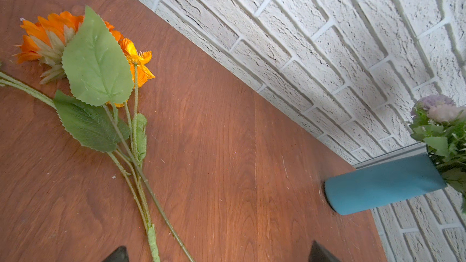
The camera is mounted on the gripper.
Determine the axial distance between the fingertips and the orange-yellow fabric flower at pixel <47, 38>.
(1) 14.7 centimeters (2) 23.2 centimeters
(1) 14.7 centimeters
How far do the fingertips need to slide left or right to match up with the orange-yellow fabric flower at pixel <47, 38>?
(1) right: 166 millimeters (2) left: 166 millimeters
(2) left: 166 millimeters
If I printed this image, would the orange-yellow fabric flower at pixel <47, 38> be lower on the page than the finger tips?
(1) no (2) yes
(1) no
